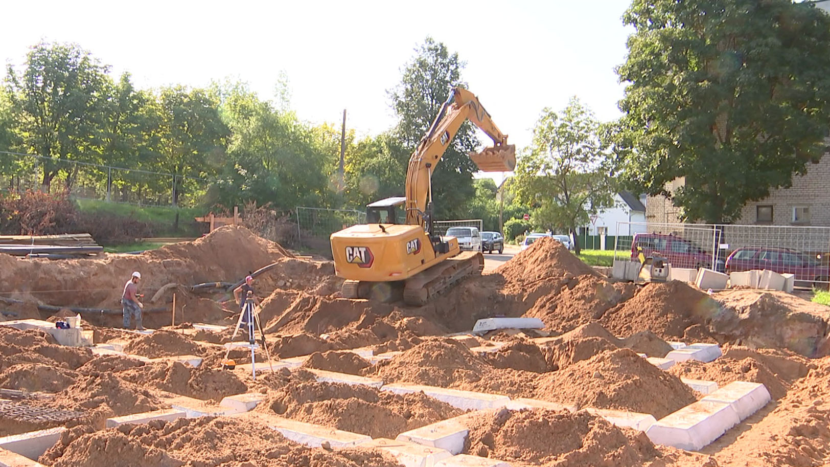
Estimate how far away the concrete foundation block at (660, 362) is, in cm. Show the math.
Edge pixels: (646, 360), (675, 362)
Physical size ≈ 39.1 cm
Size in the image = √((675 − 646)² + (362 − 360)²) = 29 px
Focal length ≈ 700 px
Depth = focal length × physical size ÷ size in the image = 700 × 39.1 ÷ 29 = 943.8 cm
